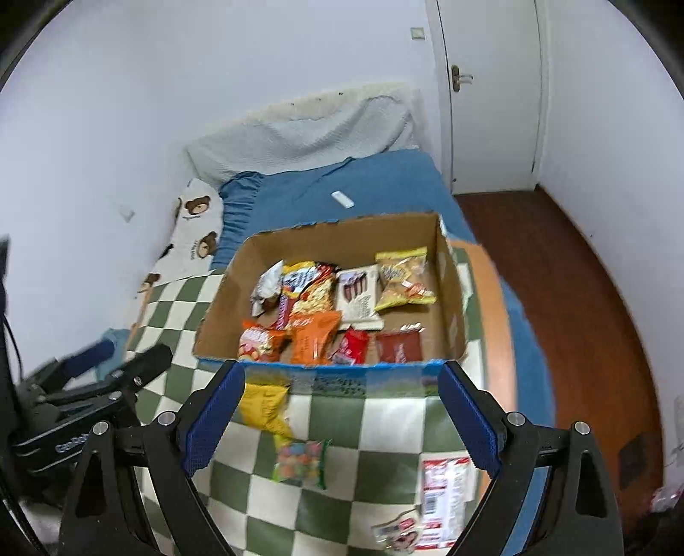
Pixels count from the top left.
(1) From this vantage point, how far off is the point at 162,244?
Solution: 127.2 centimeters.
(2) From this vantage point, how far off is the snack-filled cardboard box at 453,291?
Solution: 31.1 centimeters.
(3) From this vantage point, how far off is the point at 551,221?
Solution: 149.1 centimeters.
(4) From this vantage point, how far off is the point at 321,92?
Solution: 128.6 centimeters.
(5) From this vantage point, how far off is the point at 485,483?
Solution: 23.2 centimeters.
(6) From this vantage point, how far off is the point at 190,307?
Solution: 53.2 centimeters.
